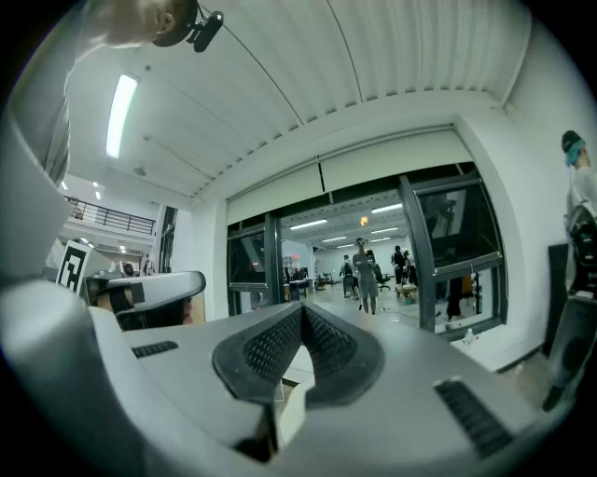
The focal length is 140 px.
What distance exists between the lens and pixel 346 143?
4.558 ft

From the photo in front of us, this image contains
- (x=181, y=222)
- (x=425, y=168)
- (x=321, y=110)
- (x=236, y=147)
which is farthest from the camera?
(x=181, y=222)

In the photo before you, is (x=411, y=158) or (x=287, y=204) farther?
(x=287, y=204)

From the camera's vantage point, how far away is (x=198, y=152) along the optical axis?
5.003 ft

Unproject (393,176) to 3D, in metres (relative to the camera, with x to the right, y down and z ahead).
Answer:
(0.978, -0.633, 1.314)

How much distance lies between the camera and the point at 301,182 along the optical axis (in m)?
1.65

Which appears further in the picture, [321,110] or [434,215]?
[321,110]

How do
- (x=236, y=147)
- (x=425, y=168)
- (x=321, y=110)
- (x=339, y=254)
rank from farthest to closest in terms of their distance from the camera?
(x=339, y=254), (x=236, y=147), (x=321, y=110), (x=425, y=168)

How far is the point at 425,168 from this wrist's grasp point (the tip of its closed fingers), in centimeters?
165.3

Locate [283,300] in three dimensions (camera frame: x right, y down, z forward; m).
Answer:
(-0.261, 0.869, 1.755)

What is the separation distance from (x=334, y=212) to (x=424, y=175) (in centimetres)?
288.6

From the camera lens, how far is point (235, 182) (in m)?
1.94

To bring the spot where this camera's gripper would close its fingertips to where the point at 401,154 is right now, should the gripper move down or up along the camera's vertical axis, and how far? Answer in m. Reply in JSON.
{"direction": "up", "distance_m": 0.879}

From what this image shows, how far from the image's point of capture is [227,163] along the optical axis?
1870 millimetres

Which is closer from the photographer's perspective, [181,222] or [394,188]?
[394,188]

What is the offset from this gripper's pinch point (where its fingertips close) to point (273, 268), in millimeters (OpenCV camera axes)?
(-361, 378, 1630)

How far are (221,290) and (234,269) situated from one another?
38.3 centimetres

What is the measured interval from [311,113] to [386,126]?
32.23 inches

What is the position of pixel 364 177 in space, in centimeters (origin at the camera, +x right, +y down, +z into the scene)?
(62.1, -58.2, 130.5)

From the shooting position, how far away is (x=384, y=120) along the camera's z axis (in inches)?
41.64

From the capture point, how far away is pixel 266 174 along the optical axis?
1.84 meters

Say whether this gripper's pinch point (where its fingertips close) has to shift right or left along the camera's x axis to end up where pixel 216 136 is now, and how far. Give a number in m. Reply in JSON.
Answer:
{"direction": "left", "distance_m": 1.054}

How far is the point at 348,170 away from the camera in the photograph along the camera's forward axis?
139.9cm

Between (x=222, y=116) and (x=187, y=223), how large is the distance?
2.60 m

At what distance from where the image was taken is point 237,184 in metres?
2.00

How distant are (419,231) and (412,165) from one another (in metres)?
0.65

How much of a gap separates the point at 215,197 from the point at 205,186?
44.1 cm
